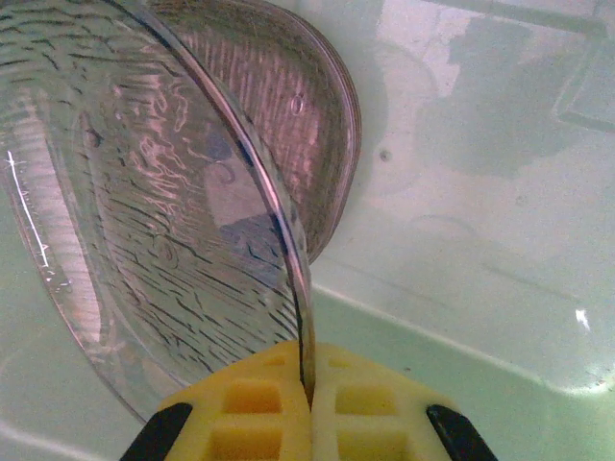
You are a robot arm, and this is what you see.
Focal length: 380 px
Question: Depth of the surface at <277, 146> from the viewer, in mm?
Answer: roughly 199 millimeters

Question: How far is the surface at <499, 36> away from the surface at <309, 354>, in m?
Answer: roughly 0.160 meters

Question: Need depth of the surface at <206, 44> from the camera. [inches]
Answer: roughly 7.5 inches

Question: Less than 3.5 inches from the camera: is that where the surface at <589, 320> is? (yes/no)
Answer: no

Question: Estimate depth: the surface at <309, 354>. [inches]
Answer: roughly 3.1 inches

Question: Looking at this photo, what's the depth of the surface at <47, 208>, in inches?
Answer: roughly 6.2 inches

